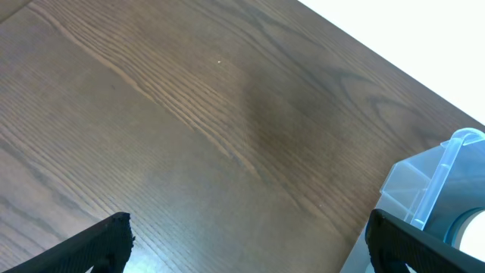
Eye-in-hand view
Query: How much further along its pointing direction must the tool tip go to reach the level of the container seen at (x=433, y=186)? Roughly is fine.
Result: 16 cm
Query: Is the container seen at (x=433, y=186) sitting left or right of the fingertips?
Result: right
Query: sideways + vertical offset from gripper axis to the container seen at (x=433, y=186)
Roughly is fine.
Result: right: 22 cm, down: 11 cm
